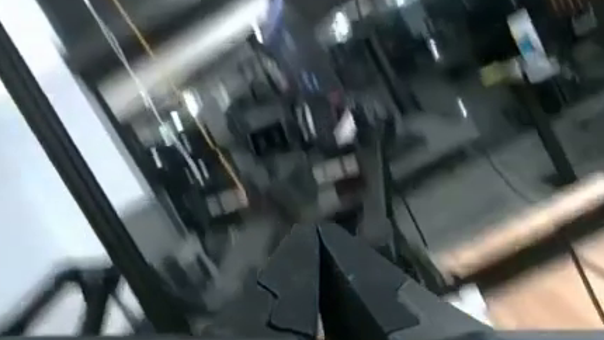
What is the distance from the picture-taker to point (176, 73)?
147.05 inches

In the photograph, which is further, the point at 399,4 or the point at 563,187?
the point at 399,4

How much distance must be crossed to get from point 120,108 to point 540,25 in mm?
3136

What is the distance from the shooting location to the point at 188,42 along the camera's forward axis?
3.685 m

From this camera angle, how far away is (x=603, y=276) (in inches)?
16.36

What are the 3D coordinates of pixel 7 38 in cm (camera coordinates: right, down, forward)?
(-44.5, -19.8, 65.7)

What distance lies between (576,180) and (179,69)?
2.946 metres

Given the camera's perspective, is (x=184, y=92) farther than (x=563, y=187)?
Yes

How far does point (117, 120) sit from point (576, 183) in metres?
3.398

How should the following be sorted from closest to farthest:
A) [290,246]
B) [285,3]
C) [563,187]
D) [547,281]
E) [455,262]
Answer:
[290,246] → [547,281] → [455,262] → [285,3] → [563,187]

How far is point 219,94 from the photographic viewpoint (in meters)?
3.774

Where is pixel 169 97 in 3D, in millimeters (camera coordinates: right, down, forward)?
(-1119, -610, 3767)

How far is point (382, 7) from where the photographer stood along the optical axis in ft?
11.590

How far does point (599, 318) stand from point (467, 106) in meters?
3.308

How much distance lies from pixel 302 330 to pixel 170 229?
9.907ft

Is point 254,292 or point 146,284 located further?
point 146,284

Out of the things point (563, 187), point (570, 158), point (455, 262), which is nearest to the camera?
point (455, 262)

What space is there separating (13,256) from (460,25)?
137.82 inches

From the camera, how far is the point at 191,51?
12.134 ft

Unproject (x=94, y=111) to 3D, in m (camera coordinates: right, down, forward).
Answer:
(-1.728, -0.487, 3.693)

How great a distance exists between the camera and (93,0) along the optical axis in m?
3.639

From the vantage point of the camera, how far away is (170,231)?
2.929 m

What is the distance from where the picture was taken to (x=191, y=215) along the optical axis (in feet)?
12.302
